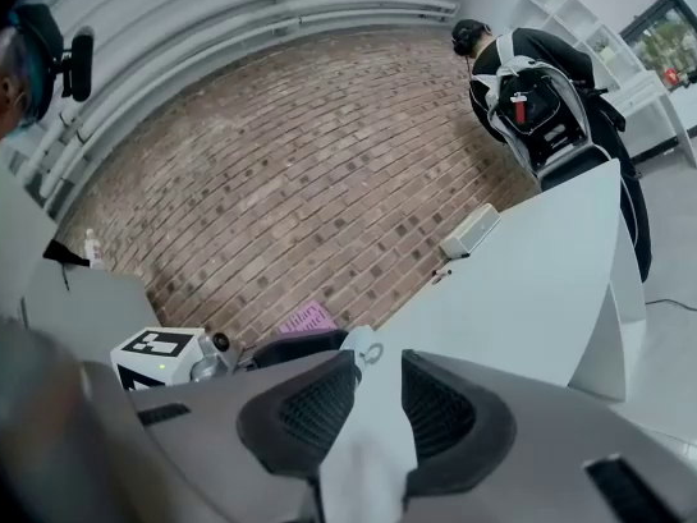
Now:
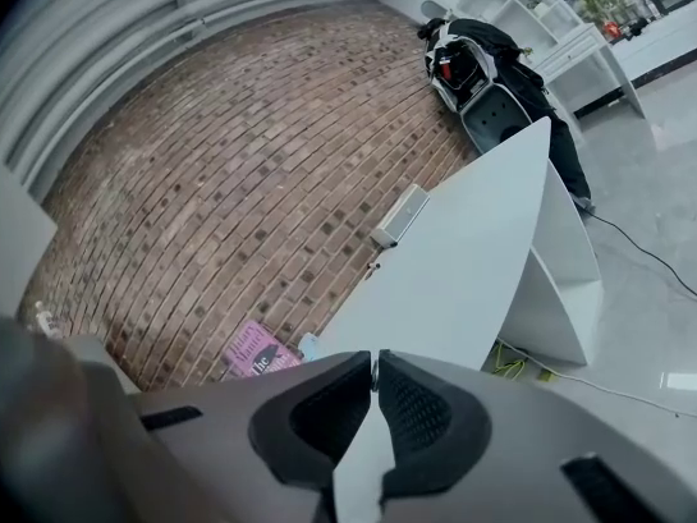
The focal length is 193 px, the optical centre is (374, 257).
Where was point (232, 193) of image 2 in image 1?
[318, 180]
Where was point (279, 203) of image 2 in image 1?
[361, 198]
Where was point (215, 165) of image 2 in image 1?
[305, 151]
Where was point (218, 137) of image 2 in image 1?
[310, 127]
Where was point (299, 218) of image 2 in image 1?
[378, 215]
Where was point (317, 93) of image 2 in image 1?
[404, 107]
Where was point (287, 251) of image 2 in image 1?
[361, 243]
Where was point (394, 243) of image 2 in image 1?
[466, 254]
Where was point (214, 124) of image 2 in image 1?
[307, 115]
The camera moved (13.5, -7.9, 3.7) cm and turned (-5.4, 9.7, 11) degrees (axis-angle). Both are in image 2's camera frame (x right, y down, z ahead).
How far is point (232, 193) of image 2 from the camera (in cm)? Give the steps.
Match in image 1: (318, 180)
Lens distortion: too large to triangulate
Depth ≈ 62.7 cm
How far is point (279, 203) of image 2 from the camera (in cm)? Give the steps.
Match in image 1: (361, 198)
Lens distortion: too large to triangulate
Depth ≈ 68.8 cm
